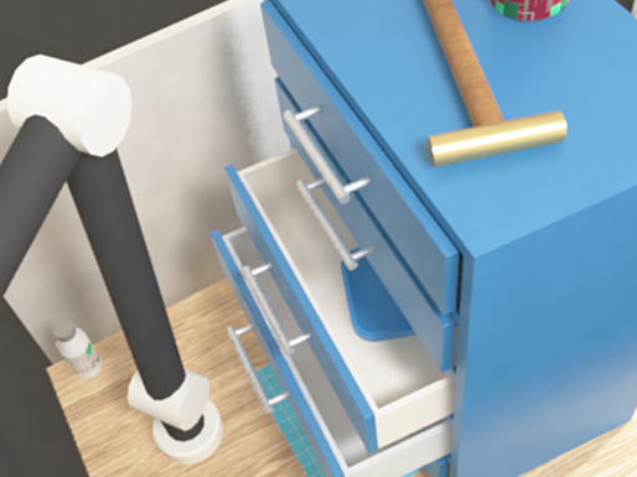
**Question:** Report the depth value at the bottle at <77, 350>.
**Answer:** about 47.2 inches

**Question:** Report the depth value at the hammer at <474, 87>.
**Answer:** about 28.8 inches

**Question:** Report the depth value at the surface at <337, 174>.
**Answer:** about 35.2 inches

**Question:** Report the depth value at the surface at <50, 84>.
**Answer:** about 27.9 inches

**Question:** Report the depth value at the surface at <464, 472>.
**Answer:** about 39.3 inches

